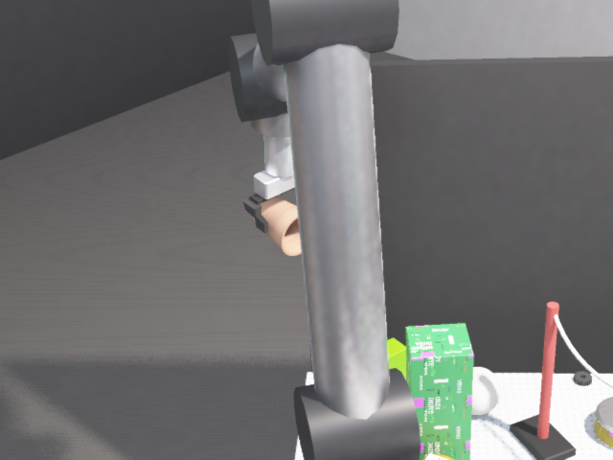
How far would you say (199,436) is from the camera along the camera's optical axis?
7.836ft

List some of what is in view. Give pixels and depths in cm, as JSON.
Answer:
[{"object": "box", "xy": [442, 387], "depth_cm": 120.1}]

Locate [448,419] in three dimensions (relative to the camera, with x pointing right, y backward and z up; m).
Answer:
(0.177, -1.225, -0.236)

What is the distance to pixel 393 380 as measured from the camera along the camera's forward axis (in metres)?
1.093

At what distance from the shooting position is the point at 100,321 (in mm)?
2844

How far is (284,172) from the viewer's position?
1.327 metres

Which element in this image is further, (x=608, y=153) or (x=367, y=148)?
(x=608, y=153)

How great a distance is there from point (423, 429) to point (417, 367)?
9.9cm

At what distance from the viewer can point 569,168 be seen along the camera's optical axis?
1.429 meters

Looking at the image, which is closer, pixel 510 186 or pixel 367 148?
pixel 367 148

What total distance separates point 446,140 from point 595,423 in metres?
0.445

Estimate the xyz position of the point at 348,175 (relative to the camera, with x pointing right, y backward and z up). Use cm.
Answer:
(4.0, -95.6, 5.3)

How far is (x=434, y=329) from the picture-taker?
122.7 centimetres

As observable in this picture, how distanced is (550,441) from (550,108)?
1.512 feet

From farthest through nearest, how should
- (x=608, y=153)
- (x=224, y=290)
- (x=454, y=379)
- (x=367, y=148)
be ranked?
(x=224, y=290), (x=608, y=153), (x=454, y=379), (x=367, y=148)

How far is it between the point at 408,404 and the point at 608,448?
0.387m

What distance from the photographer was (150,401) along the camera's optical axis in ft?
8.259

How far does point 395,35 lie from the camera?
3.001ft
